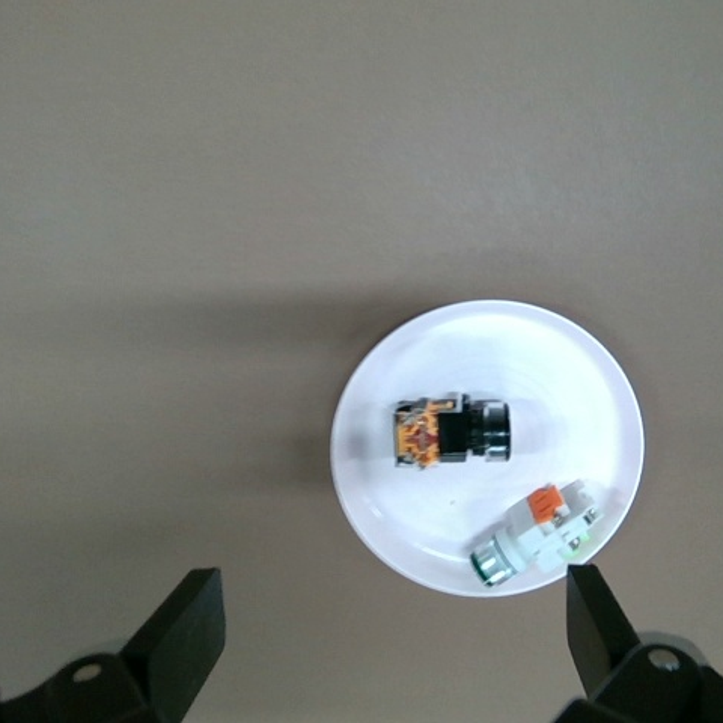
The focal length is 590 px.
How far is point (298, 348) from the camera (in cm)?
35.3
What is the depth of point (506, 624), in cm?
38.8
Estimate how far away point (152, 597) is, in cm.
38.3
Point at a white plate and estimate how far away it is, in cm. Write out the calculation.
Location: (511, 353)
Opposite edges: (332, 448), (642, 448)
Size in the image = 642 − 332 = 310 px
Physical size ≈ 18.8 cm
Depth = focal length × physical size ÷ size in the image = 590 × 18.8 ÷ 310 = 35.8 cm
